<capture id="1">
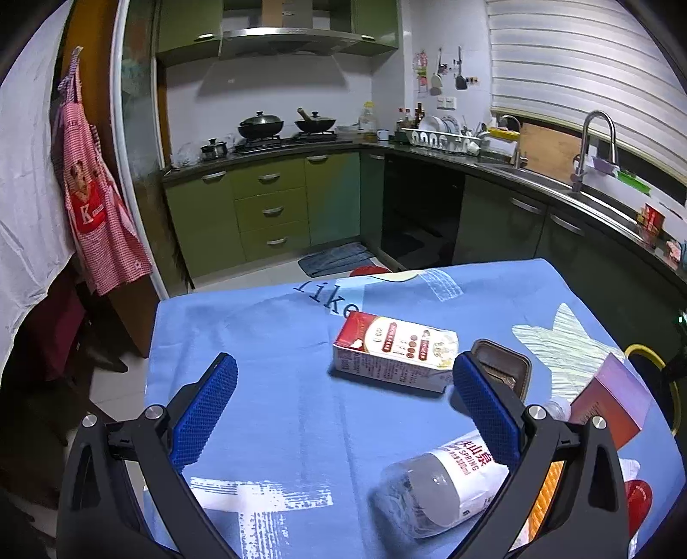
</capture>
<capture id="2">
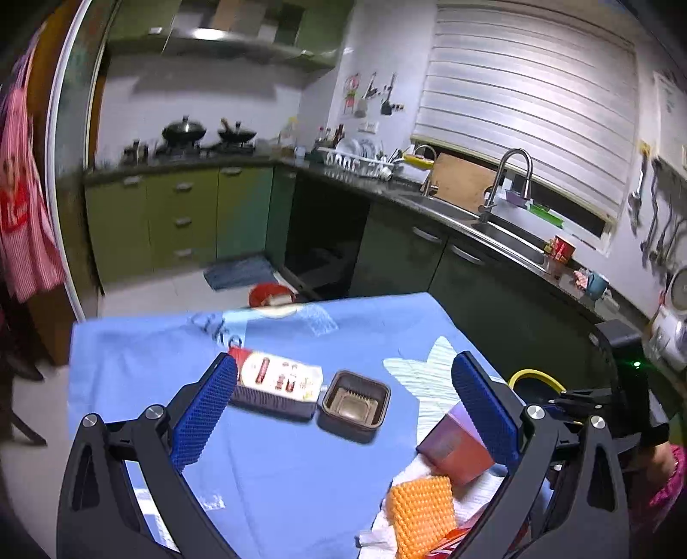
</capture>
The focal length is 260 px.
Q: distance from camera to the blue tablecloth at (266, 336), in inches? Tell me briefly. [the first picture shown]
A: 11.5 inches or so.
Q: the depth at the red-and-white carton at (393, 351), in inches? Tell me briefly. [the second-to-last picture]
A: It's roughly 9.2 inches from the lens.
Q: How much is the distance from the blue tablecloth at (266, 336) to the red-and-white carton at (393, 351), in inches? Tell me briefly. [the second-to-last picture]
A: It comes to 5.7 inches.
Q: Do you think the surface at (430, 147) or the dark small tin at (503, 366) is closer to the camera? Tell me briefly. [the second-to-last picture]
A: I'd say the dark small tin at (503, 366).
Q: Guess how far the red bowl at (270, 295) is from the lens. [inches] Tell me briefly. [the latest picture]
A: The depth is 53.3 inches.
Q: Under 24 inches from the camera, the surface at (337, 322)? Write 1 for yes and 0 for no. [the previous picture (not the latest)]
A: 1
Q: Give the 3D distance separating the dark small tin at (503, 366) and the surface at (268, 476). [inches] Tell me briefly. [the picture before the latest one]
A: Estimated: 9.9 inches.
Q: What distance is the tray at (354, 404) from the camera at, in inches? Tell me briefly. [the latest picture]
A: Depth: 12.1 inches.
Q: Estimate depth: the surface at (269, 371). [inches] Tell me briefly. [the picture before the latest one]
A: 10.0 inches, roughly.
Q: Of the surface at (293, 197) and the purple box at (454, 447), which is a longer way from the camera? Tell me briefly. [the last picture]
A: The surface at (293, 197), by depth.
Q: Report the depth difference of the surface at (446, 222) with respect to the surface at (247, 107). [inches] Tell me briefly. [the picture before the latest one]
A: My estimate is -15.3 inches.
